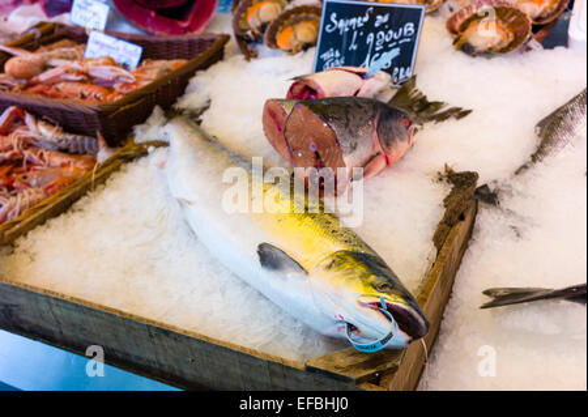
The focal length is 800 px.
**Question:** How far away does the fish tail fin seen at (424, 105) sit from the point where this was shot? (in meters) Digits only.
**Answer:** 1.47

